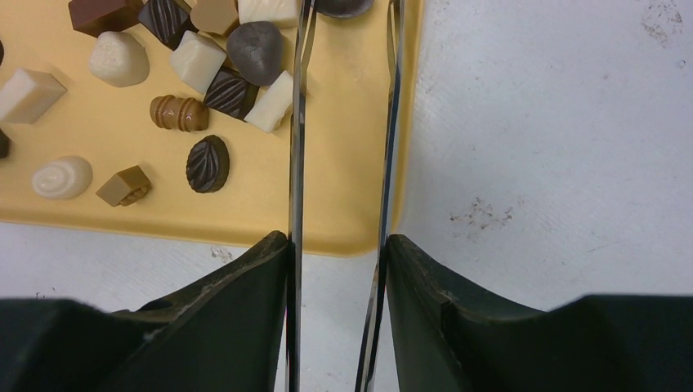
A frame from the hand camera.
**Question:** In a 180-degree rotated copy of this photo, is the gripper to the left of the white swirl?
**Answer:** Yes.

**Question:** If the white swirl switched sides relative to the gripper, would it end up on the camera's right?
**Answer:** Yes.

